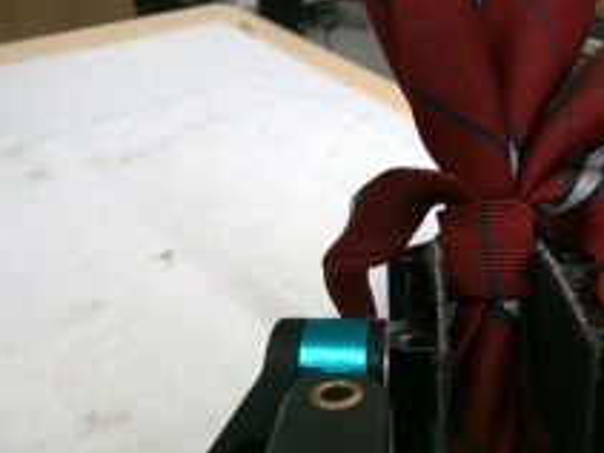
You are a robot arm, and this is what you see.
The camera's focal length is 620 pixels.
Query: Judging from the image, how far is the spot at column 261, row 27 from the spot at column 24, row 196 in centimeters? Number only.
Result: 38.6
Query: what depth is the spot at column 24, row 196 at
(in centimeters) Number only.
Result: 43.4
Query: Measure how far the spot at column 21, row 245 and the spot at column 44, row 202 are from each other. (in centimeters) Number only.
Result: 4.4
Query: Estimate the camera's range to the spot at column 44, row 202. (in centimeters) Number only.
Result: 43.0
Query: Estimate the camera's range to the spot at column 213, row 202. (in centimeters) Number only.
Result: 42.5
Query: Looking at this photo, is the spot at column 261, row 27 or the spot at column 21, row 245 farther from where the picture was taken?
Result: spot at column 261, row 27
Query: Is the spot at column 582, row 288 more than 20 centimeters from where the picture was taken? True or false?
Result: False
